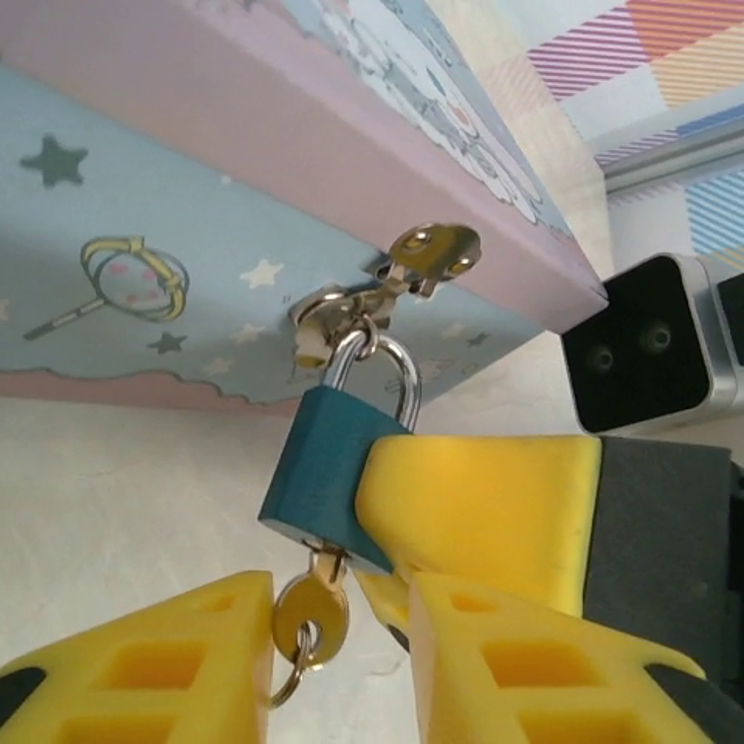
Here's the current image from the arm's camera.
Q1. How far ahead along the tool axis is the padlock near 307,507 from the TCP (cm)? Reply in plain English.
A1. Projected onto the approach axis, the distance from the fingertips to the padlock near 307,507 comes to 0.6 cm.

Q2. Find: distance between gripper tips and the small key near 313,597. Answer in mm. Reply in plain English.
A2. Straight-line range from the fingertips to the small key near 313,597: 5 mm.

